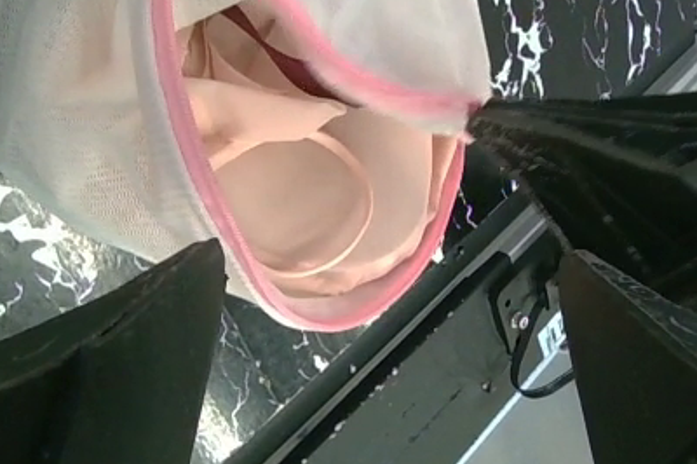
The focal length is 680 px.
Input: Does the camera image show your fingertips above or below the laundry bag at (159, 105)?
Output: below
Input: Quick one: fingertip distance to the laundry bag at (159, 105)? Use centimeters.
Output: 7
